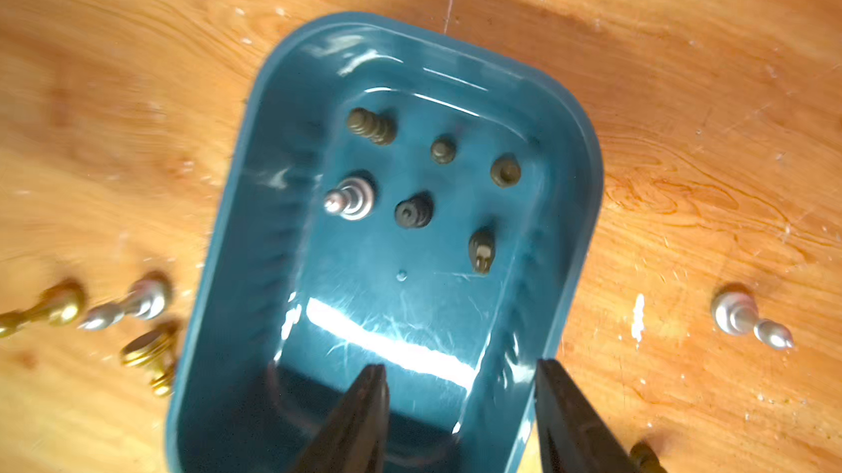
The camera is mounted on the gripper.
Q1. Along the line the hand is pointing, how far ahead of the fingertips does the silver pawn at [733, 305] lie, in mm? Roughly is fine. Say it as you would aloud.
A1. Ninety-one millimetres.

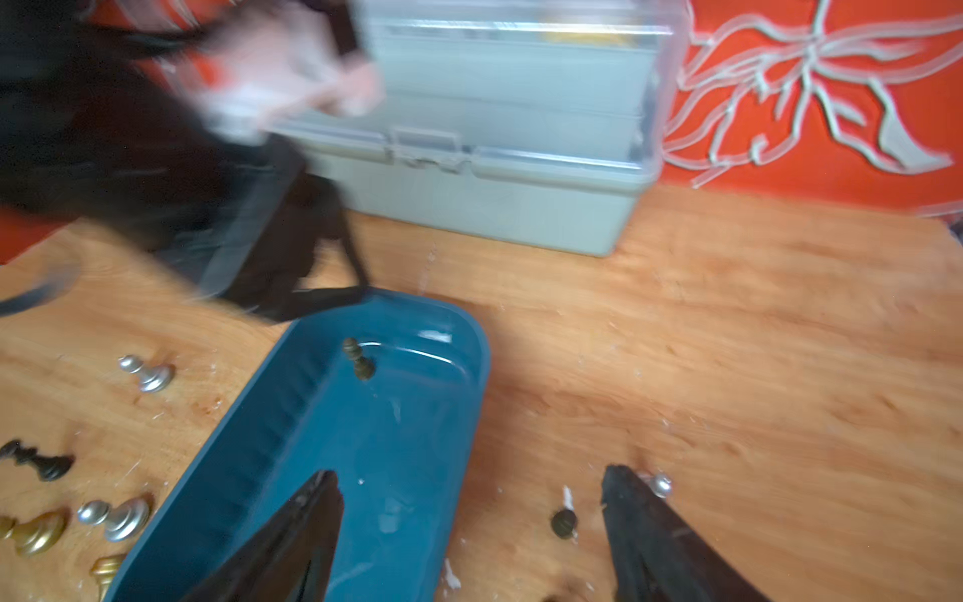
Q2. Along the line the hand is pointing, how far ahead of the fingertips does the silver pawn at [155, 377] lie, in mm? Roughly is fine. Say it as you would aloud.
A2. One hundred eighty-seven millimetres.

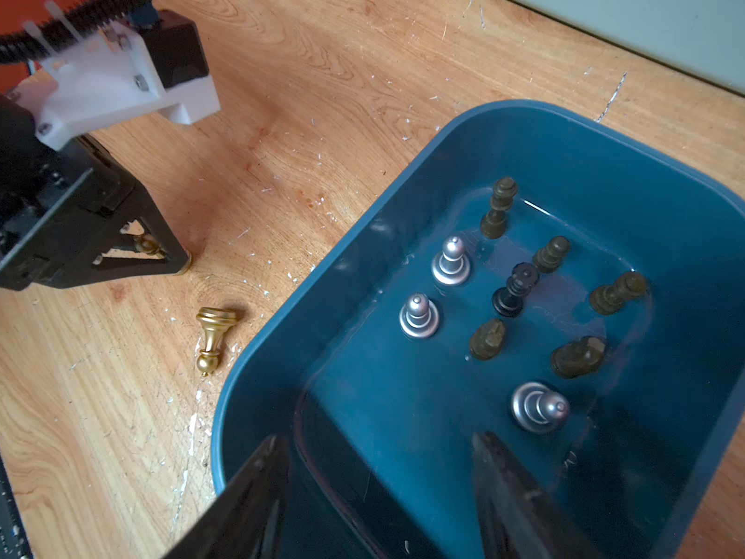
Q3. Along the line the hand is pointing, how far ahead of the fingertips does the ribbed black hose at [15, 49] lie, in mm? Roughly is fine. Say it as you would aloud.
A3. Eighty-eight millimetres.

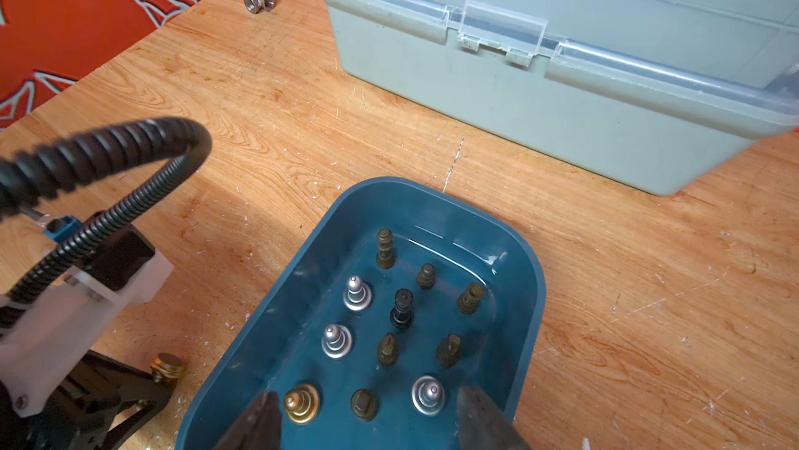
Q4. Along the line the hand is pointing, how far ahead of the fingertips does the silver pawn at [357, 294] lie, in mm? Roughly is fine. Say it as you would aloud.
A4. One hundred fifty-two millimetres.

